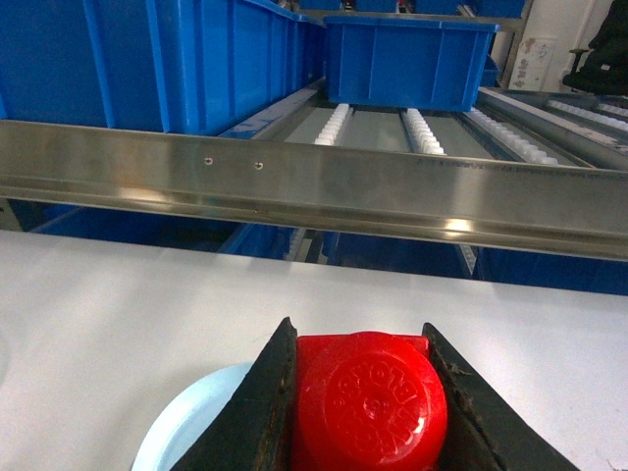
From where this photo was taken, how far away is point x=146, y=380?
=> 388 millimeters
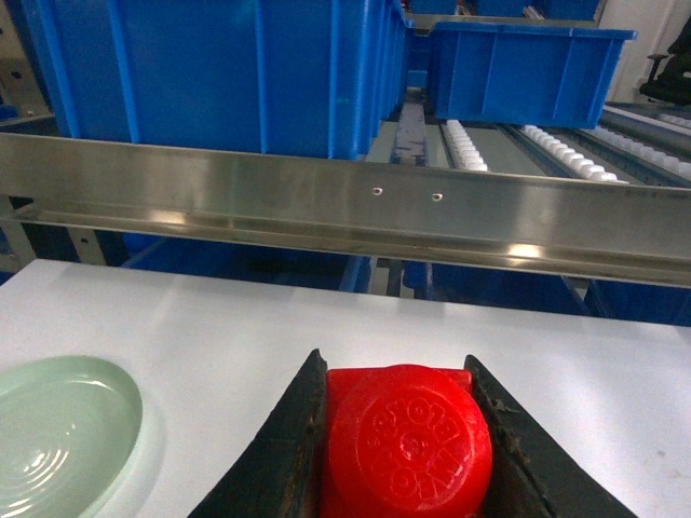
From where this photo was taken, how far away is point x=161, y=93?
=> 412 millimeters
